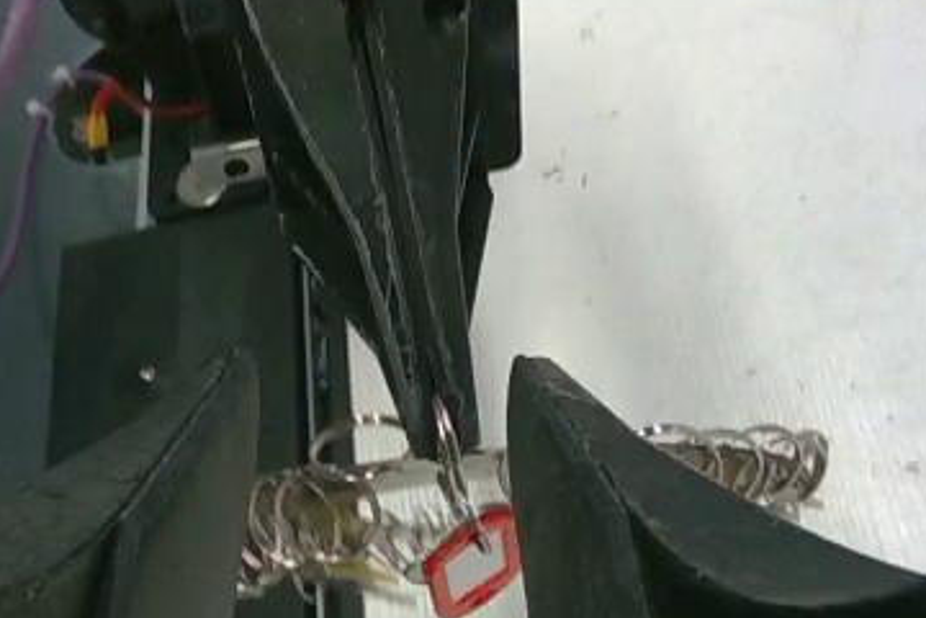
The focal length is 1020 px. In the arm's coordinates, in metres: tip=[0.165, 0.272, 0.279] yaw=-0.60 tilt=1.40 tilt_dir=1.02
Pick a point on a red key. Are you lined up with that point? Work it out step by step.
Red key: at (466, 570)
Going straight down, the gripper lands at: (474, 495)
Gap right in the image ≈ -0.008 m
Gap up in the image ≈ -0.009 m
Image right, in the arm's axes = (cos(yaw), sin(yaw)) = (cos(-0.60), sin(-0.60)) = (0.825, -0.565)
Image up, in the arm's axes = (-sin(yaw), cos(yaw)) = (0.565, 0.825)
Move = gap right × image right + gap up × image up = -0.008 × (0.825, -0.565) + (-0.009) × (0.565, 0.825) = (-0.012, -0.003) m
Target = tip + move = (0.165, 0.272) + (-0.012, -0.003) = (0.153, 0.269) m
Distance to move = √((-0.012)² + (-0.003)²) = 0.012 m
Lined up (within 0.02 m)? 0.012 < 0.02, so yes
